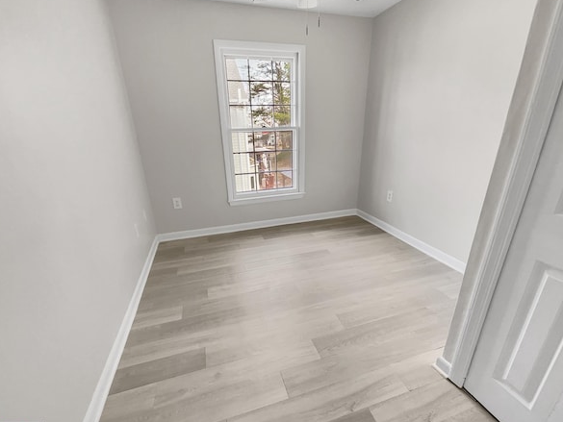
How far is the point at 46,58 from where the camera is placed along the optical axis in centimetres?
106

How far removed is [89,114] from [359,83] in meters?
2.75

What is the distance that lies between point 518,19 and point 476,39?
25cm

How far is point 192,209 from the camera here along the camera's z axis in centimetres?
281

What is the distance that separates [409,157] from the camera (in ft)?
8.39

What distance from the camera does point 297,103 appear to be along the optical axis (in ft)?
9.26

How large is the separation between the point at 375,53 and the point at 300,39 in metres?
0.89

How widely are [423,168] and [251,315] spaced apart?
2.13 metres

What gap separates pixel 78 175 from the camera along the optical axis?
1209 millimetres

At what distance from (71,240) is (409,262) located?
2.53 meters

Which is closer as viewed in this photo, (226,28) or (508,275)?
(508,275)

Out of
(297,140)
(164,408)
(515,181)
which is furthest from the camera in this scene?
(297,140)

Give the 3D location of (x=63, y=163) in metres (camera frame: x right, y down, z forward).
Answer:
(-1.00, -0.21, 1.09)

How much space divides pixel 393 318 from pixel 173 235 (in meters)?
2.40

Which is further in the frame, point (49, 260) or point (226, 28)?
point (226, 28)

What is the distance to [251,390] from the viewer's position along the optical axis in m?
1.19

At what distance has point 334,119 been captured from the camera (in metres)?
2.99

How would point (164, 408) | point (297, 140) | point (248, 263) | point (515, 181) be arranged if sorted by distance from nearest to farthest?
1. point (515, 181)
2. point (164, 408)
3. point (248, 263)
4. point (297, 140)

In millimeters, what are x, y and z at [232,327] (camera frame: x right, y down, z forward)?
(-330, 782, 1581)

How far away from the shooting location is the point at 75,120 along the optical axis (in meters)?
1.24

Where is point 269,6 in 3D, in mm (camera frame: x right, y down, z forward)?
(-117, -1998, 2391)

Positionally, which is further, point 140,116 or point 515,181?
point 140,116

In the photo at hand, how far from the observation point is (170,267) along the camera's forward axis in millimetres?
2264
